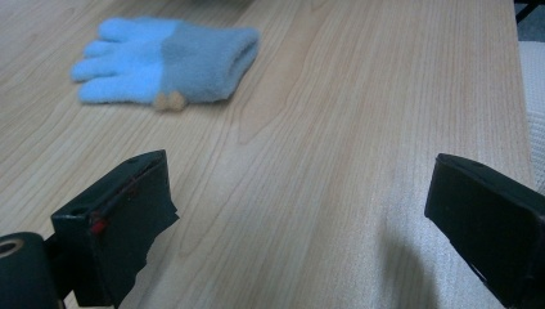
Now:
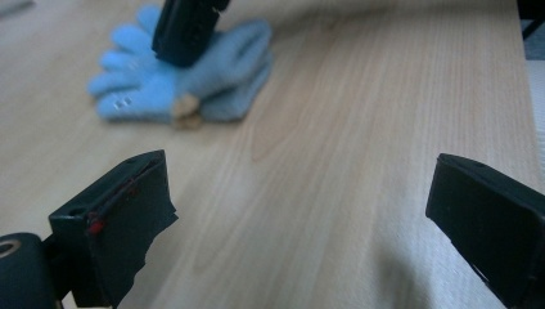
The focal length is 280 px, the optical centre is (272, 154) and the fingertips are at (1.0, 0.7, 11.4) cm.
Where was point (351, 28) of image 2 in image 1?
[342, 7]
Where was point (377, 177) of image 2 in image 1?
[366, 159]
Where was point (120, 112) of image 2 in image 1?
[102, 97]
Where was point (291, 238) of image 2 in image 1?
[278, 223]
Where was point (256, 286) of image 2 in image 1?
[242, 271]
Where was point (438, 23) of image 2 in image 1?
[431, 1]
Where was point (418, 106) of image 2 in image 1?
[409, 86]
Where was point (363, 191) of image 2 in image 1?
[352, 174]
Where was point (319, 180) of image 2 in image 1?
[307, 163]
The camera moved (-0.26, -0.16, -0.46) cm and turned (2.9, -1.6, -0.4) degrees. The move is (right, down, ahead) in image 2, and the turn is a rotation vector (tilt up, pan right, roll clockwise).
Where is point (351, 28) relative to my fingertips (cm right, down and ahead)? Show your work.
In image 1: (342, 7)
Lens distortion: small
Corrected for the turn = (342, 7) rotated by (-2.9, 1.6, 0.4) degrees = (349, 24)
Shift in y = 24 - 28 = -4 px, too small to triangulate
Depth by eye ~ 21.4 cm
Right of the camera = (x - centre x) * depth / focal length = (351 - 272) * 21.4 / 280 = 6.0 cm
Down from the camera = (y - centre y) * depth / focal length = (28 - 154) * 21.4 / 280 = -9.6 cm
From the fingertips = (right, down, depth) - fingertips = (6.0, -9.6, 21.4) - (1.0, 0.7, 11.4) = (5.0, -10.3, 10.0) cm
Would closing now pinch that exact spot? no
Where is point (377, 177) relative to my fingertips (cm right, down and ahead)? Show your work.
In image 1: (366, 159)
Lens distortion: small
Corrected for the turn = (366, 159) rotated by (-2.9, 1.6, 0.4) degrees = (375, 174)
Shift in y = 174 - 177 = -3 px, too small to triangulate
Depth by eye ~ 13.3 cm
Right of the camera = (x - centre x) * depth / focal length = (377 - 272) * 13.3 / 280 = 5.0 cm
Down from the camera = (y - centre y) * depth / focal length = (177 - 154) * 13.3 / 280 = 1.1 cm
From the fingertips = (right, down, depth) - fingertips = (5.0, 1.1, 13.3) - (1.0, 0.7, 11.4) = (4.0, 0.4, 1.9) cm
Would closing now pinch that exact spot? no
